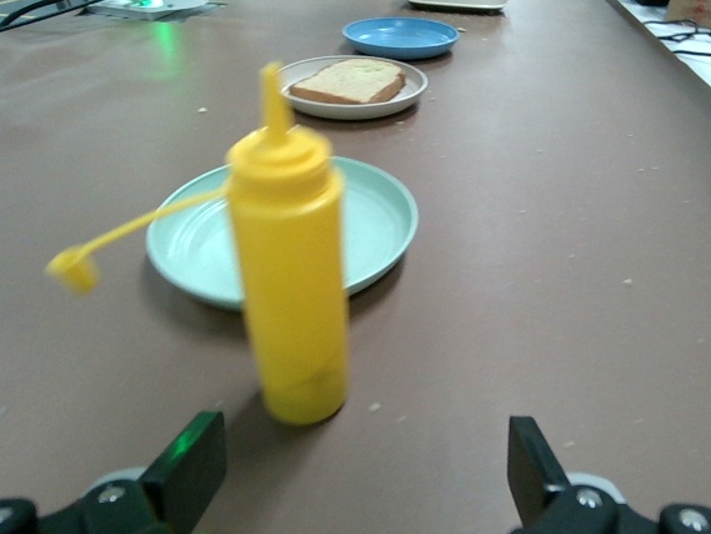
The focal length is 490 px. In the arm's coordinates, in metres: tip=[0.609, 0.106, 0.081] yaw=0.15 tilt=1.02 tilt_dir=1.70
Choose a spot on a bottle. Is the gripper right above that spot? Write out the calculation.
Bottle: pixel (284, 184)
Where the gripper would land: (374, 531)
Offset right in the image: about -0.031 m
Offset up in the image: about 0.056 m
Image right, in the arm's axes = (cos(yaw), sin(yaw)) = (cos(0.15), sin(0.15)) = (0.989, 0.149)
Image up, in the arm's axes = (-sin(yaw), cos(yaw)) = (-0.149, 0.989)
Move = offset right * image right + offset up * image up = -0.031 * (0.989, 0.149) + 0.056 * (-0.149, 0.989) = (-0.039, 0.051) m
New position = tip + move = (0.609, 0.106) + (-0.039, 0.051) = (0.570, 0.157) m
Distance to move = sqrt((-0.039)^2 + 0.051^2) = 0.064 m
Lined up (within 0.02 m)? 0.064 >= 0.02, so no
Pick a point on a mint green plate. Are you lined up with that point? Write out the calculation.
Mint green plate: pixel (190, 244)
Where the gripper would land: (374, 531)
Offset right in the image: about -0.142 m
Offset up in the image: about 0.195 m
Image right, in the arm's axes = (cos(yaw), sin(yaw)) = (cos(0.15), sin(0.15)) = (0.989, 0.149)
Image up, in the arm's axes = (-sin(yaw), cos(yaw)) = (-0.149, 0.989)
Move = offset right * image right + offset up * image up = -0.142 * (0.989, 0.149) + 0.195 * (-0.149, 0.989) = (-0.169, 0.172) m
New position = tip + move = (0.609, 0.106) + (-0.169, 0.172) = (0.440, 0.278) m
Distance to move = sqrt((-0.169)^2 + 0.172^2) = 0.241 m
Lined up (within 0.02 m)? 0.241 >= 0.02, so no
